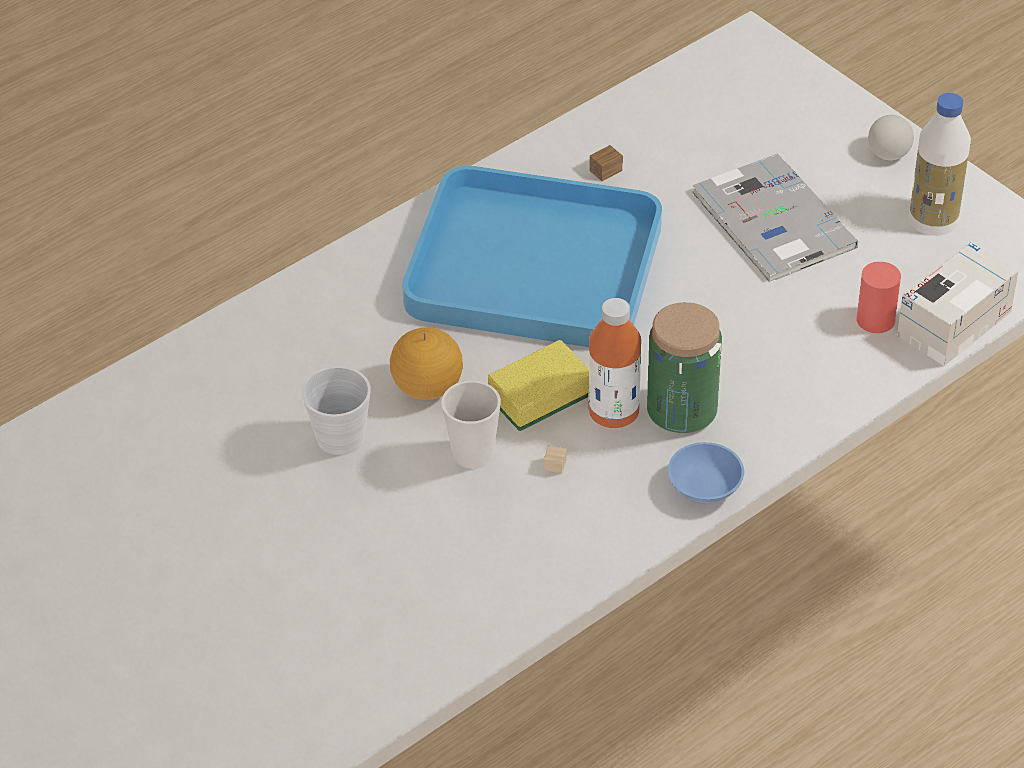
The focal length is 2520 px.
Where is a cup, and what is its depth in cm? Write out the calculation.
Location: (471, 422)
Edge pixels: (471, 381), (471, 468)
Size in the image = 468 − 381 = 87 px
Physical size ≈ 9.8 cm
Depth = focal length × physical size ÷ size in the image = 2520 × 9.8 ÷ 87 = 283.9 cm
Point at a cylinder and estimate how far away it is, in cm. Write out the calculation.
Location: (878, 297)
Edge pixels: (874, 332), (882, 262)
Size in the image = √((882 − 874)² + (332 − 262)²) = 70 px
Physical size ≈ 8.5 cm
Depth = focal length × physical size ÷ size in the image = 2520 × 8.5 ÷ 70 = 306.0 cm
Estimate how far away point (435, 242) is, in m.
3.064
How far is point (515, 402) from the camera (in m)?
2.830
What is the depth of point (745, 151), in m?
3.175
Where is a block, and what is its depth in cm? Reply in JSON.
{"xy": [606, 163], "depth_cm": 312.5}
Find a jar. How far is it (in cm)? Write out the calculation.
Location: (684, 367)
Edge pixels: (681, 432), (687, 302)
Size in the image = √((687 − 681)² + (432 − 302)²) = 130 px
Physical size ≈ 15.1 cm
Depth = focal length × physical size ÷ size in the image = 2520 × 15.1 ÷ 130 = 292.7 cm
